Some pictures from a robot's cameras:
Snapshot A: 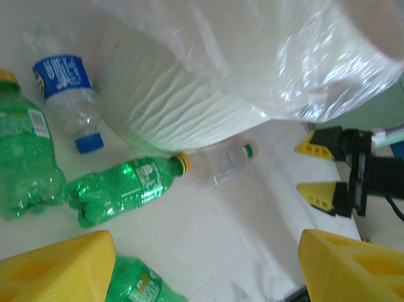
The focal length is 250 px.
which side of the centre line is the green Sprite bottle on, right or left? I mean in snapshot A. left
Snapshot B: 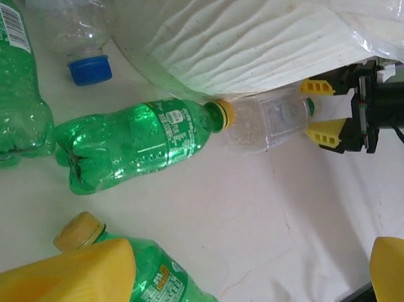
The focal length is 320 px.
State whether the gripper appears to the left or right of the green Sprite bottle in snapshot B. right
